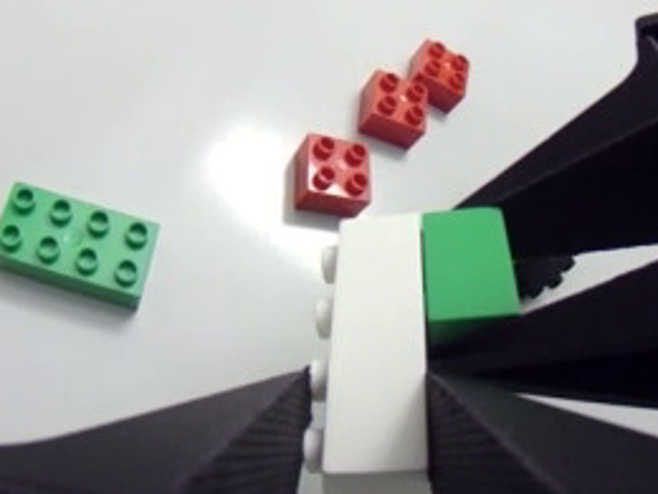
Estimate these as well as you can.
Scanning upward from the bottom edge of the image, which of the white brick at [375, 366] or the small green brick at [469, 279] do you hit last?
1. the white brick 2. the small green brick
2

For a person standing where the camera is and facing the same way, which hand, right or left, is nearer to the small green brick at [469, 279]?
1. right 2. left
1

